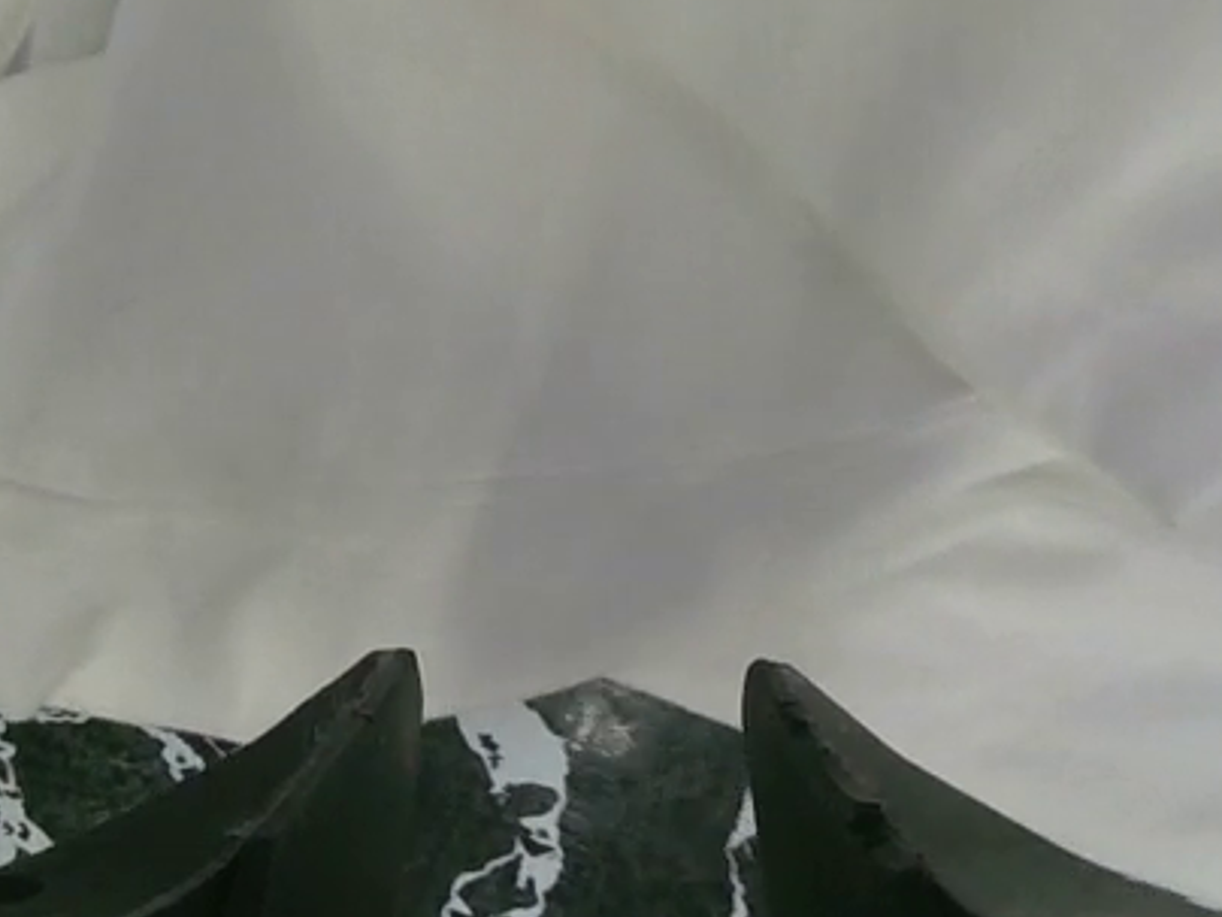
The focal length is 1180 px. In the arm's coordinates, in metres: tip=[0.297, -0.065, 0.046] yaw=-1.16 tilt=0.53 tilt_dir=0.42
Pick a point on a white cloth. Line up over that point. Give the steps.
White cloth: pixel (545, 246)
Spot straight below the gripper: (583, 582)
Gap right in the picture ~ -0.006 m
Gap up in the picture ~ 0.052 m
Picture right, in the arm's axes = (cos(yaw), sin(yaw)) = (cos(-1.16), sin(-1.16)) = (0.399, -0.917)
Picture up, in the arm's axes = (-sin(yaw), cos(yaw)) = (0.917, 0.399)
Move = gap right * picture right + gap up * picture up = -0.006 * (0.399, -0.917) + 0.052 * (0.917, 0.399) = (0.045, 0.026) m
Target = tip + move = (0.297, -0.065) + (0.045, 0.026) = (0.342, -0.039) m
Length of the move = sqrt(0.045**2 + 0.026**2) = 0.052 m
Already lined up (within 0.02 m)? 0.052 >= 0.02, so no
